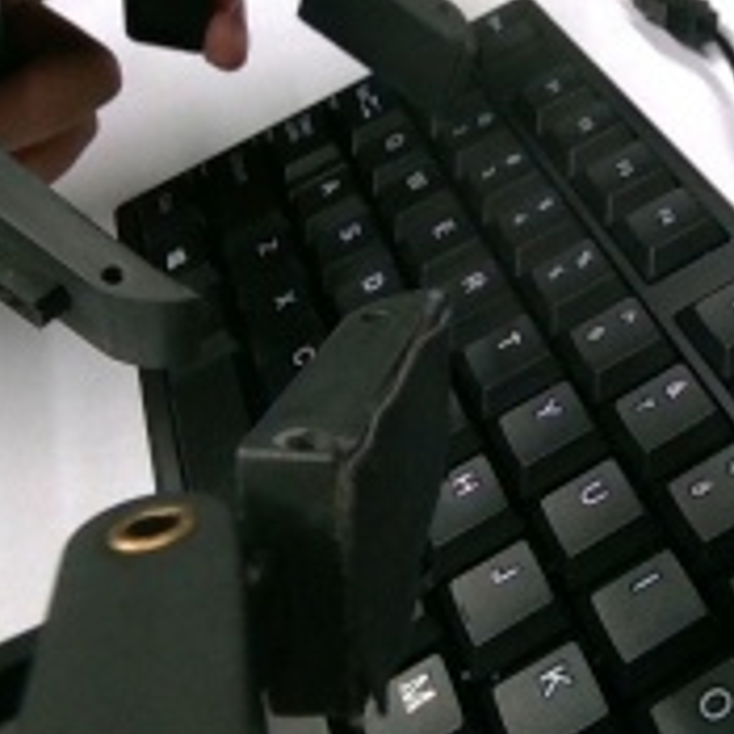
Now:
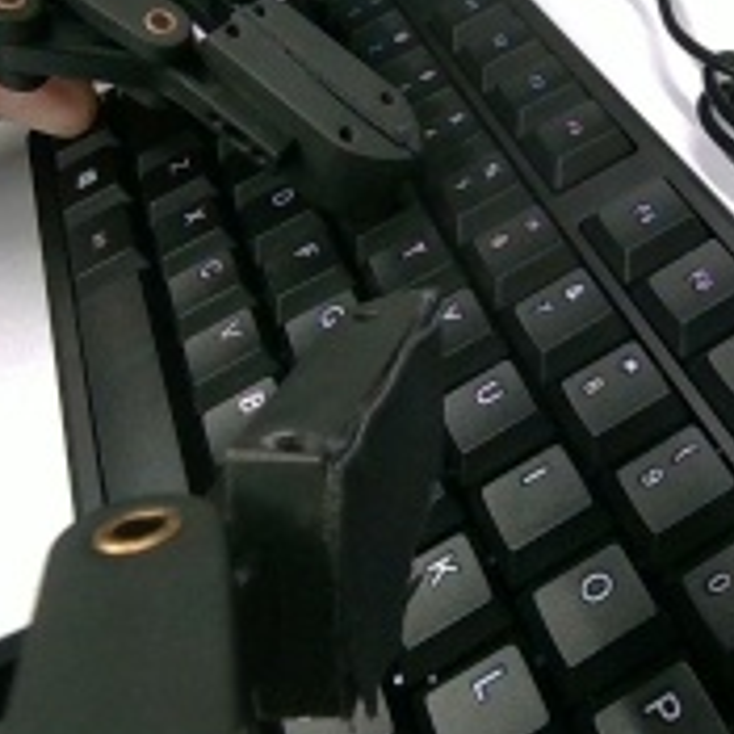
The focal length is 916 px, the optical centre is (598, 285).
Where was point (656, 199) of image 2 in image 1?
out of view
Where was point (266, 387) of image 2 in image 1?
hidden
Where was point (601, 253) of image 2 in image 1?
[699, 347]
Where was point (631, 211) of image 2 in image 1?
[729, 305]
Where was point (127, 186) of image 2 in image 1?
[216, 267]
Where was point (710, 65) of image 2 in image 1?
out of view
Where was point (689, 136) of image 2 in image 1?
out of view
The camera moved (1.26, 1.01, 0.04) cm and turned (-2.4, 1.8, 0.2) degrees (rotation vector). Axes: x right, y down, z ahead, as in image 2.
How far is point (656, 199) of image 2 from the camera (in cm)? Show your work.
Match in image 1: out of view, so can't triangulate
Depth ≈ 16.8 cm
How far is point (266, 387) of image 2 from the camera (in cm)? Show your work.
Match in image 1: hidden, so can't triangulate
Depth ≈ 16.3 cm
